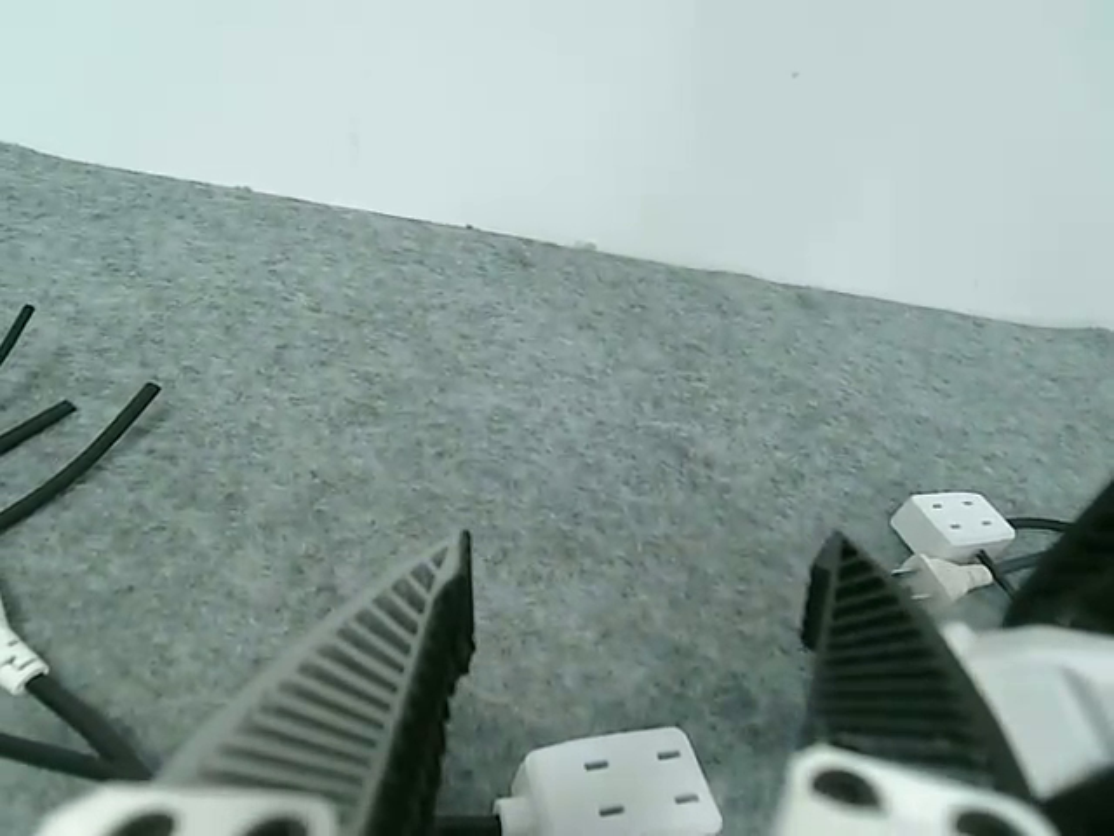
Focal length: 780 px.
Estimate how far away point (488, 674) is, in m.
0.236
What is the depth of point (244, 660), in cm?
21.7
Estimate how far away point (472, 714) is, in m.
0.225
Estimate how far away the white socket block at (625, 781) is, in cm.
20.4
